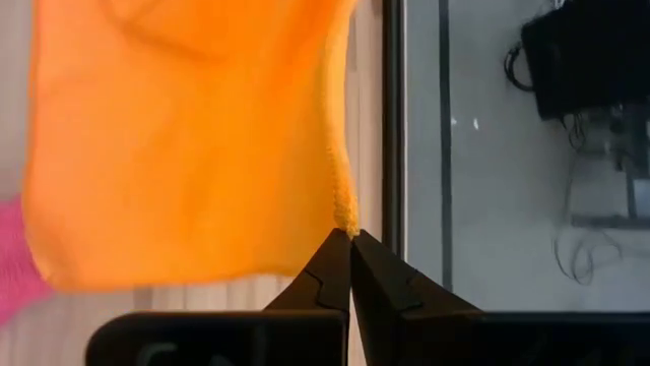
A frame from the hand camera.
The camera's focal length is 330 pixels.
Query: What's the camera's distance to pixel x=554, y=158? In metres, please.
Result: about 2.08 meters
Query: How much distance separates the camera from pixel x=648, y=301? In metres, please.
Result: about 2.53 meters
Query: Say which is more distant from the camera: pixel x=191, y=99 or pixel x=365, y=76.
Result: pixel x=365, y=76
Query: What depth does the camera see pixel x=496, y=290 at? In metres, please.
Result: about 1.78 meters
